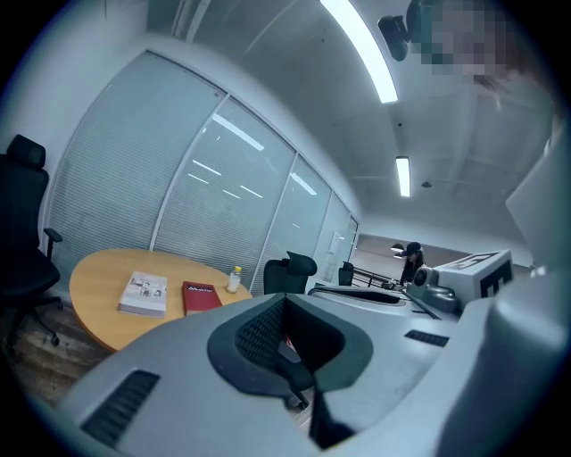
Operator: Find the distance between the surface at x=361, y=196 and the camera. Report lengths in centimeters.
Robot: around 354.3 cm
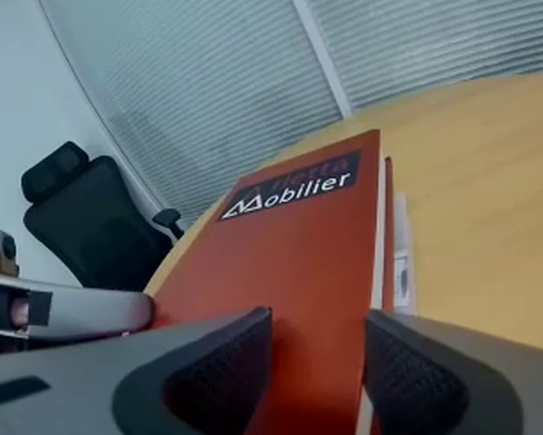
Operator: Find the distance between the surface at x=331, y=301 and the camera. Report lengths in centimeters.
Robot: around 11.7 cm
